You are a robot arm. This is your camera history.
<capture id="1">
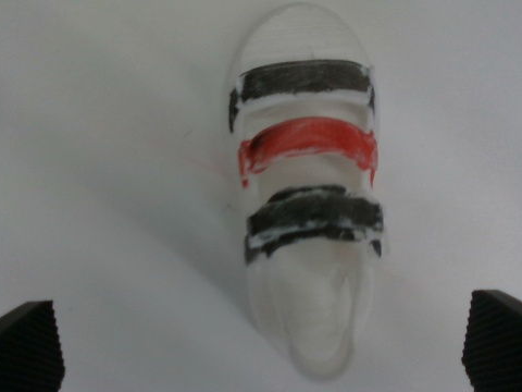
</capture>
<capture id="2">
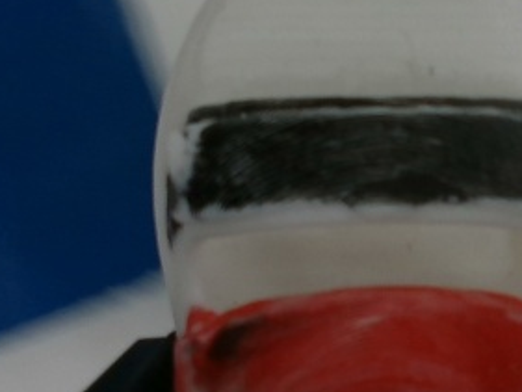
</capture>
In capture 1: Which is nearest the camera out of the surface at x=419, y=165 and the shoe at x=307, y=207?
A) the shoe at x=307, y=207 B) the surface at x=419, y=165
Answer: A
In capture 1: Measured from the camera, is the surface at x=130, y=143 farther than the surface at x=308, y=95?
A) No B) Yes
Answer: B
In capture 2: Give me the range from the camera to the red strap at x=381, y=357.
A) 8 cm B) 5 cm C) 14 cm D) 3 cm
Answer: A
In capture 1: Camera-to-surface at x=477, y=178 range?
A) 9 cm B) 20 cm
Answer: B
